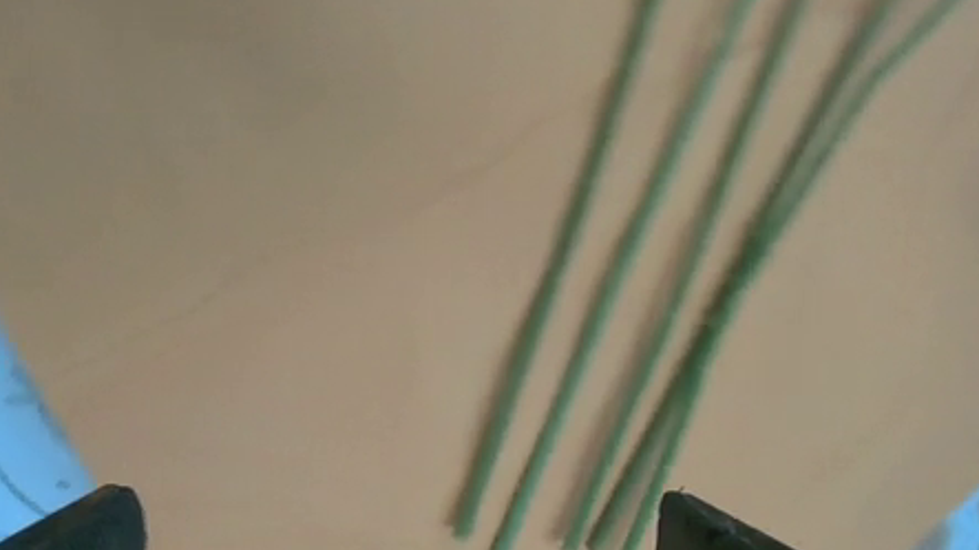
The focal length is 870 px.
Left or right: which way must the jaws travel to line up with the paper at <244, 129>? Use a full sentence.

The paper at <244, 129> is positioned to the gripper's left.

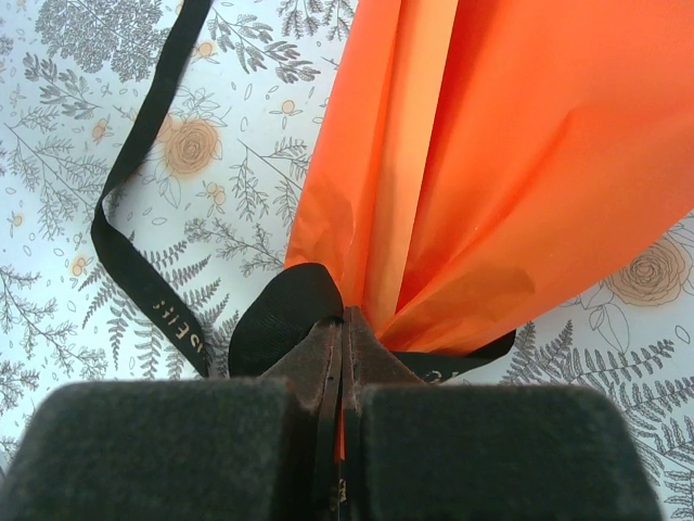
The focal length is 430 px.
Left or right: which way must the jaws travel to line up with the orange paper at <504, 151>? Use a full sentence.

The orange paper at <504, 151> is positioned to the gripper's right.

